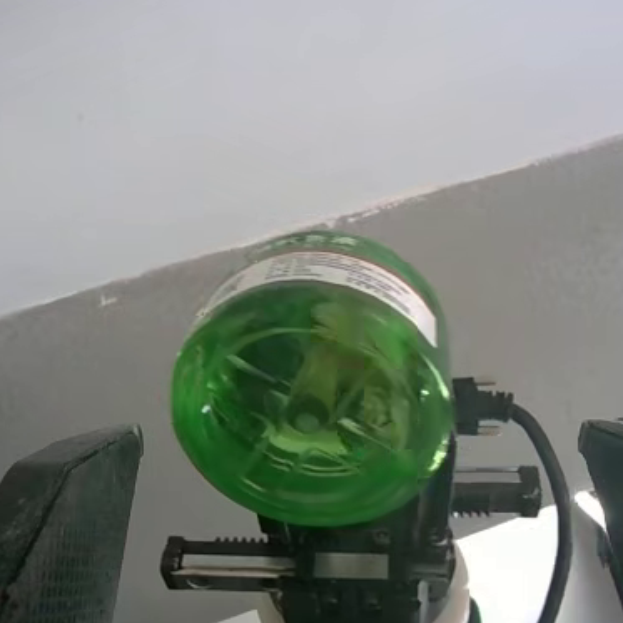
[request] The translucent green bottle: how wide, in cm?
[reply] 5.1 centimeters
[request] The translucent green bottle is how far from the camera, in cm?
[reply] 12.2 centimeters
